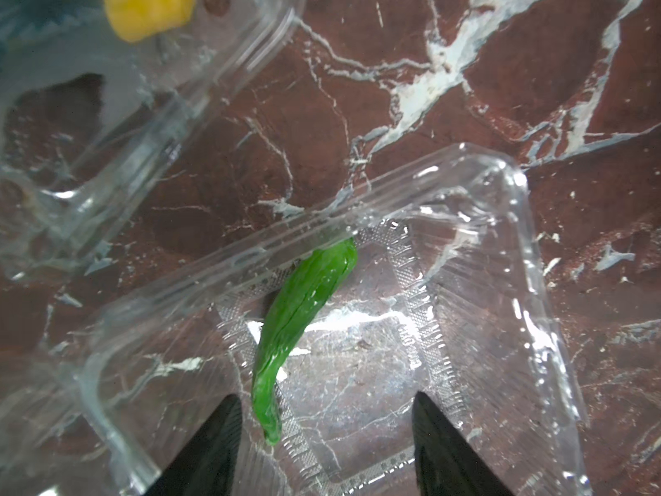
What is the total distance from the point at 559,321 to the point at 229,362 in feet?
0.598

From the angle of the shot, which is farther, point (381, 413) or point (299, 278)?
point (381, 413)

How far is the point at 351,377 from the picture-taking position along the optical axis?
14.7 cm

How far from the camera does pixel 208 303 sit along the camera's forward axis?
0.413ft

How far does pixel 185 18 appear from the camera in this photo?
91 millimetres

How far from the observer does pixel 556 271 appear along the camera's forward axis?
0.153 m

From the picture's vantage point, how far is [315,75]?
0.113 m

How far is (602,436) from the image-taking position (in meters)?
0.188

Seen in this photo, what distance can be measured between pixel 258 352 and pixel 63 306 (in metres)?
0.084

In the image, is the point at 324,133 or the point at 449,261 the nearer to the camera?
the point at 324,133

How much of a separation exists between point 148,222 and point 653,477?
36.4 cm

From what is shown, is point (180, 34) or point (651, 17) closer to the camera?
point (180, 34)

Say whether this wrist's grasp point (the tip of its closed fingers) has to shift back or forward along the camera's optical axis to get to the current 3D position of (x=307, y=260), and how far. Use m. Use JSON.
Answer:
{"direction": "forward", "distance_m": 0.027}

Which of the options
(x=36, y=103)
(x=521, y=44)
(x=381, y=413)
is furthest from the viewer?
(x=381, y=413)

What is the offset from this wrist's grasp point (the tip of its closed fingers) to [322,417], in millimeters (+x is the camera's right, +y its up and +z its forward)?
(-3, -35, 53)

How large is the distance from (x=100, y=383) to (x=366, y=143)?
0.521 ft

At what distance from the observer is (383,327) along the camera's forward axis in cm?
14.3

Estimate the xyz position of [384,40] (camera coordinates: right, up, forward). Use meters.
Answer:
(0.022, 0.080, 0.115)

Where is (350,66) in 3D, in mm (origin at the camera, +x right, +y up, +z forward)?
(8, 70, 115)

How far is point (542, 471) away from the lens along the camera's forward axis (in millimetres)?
186

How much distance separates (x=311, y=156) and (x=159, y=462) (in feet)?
0.526

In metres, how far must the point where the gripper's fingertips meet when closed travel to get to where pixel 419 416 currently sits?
0.031

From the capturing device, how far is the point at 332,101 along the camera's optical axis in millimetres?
116

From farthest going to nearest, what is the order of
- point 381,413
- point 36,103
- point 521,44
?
point 381,413, point 521,44, point 36,103

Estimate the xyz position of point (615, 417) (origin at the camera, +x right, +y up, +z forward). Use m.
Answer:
(0.187, -0.104, 0.186)

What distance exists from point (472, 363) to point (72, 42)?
0.713ft

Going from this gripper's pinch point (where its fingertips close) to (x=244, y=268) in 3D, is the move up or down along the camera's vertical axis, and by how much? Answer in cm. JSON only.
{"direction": "up", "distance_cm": 4.1}
